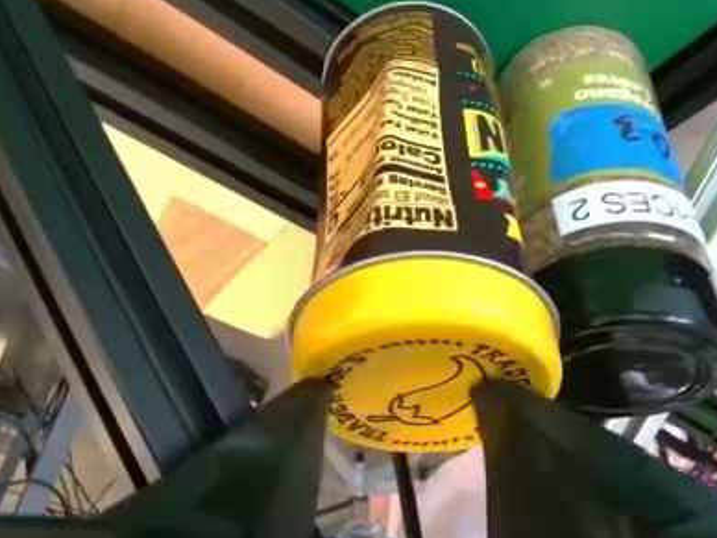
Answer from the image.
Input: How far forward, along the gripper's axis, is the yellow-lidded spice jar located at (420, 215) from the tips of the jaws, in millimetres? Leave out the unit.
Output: 6
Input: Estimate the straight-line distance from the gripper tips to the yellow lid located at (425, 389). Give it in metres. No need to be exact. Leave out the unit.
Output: 0.01
